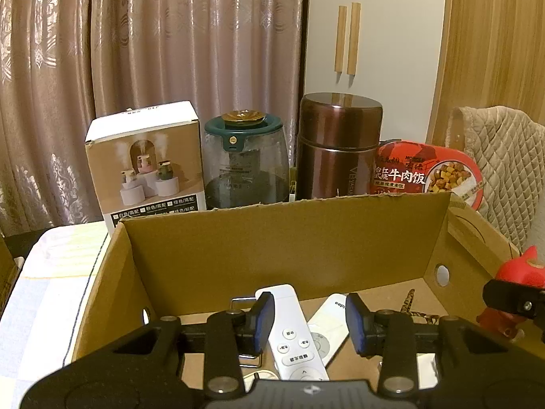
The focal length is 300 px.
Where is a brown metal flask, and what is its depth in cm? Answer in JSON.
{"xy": [338, 137], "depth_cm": 36.0}
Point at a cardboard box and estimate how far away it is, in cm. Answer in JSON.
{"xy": [129, 148], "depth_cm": 26.8}
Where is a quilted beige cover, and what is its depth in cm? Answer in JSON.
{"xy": [509, 148], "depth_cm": 55.6}
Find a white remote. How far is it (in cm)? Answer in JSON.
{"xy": [329, 331], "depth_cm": 28.4}
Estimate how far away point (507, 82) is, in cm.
53.3
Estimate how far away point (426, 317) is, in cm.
31.5
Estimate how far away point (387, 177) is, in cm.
45.9
